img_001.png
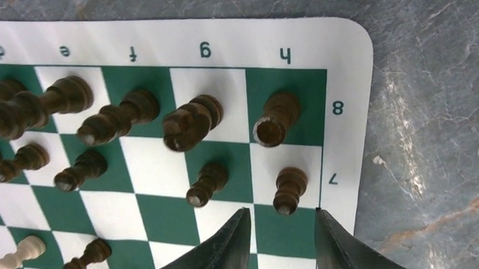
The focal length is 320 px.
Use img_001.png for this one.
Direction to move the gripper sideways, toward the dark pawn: left.
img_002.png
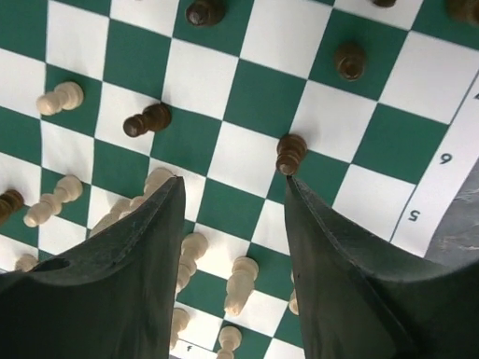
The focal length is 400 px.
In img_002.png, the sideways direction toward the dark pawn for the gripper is left.
